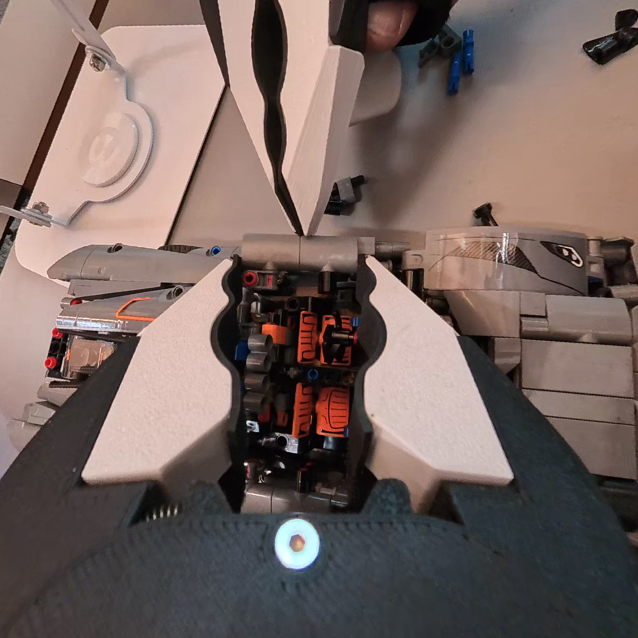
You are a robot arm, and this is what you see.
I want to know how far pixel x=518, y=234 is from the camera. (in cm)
Roughly 13.1 cm.
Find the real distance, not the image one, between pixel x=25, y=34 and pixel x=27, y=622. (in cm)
Roughly 53.2 cm.
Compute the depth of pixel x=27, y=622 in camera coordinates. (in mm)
Roughly 43 mm.
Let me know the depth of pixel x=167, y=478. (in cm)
Roughly 6.3 cm.
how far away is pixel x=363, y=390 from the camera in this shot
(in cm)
Roughly 7.9 cm.
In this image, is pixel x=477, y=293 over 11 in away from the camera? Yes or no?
No.
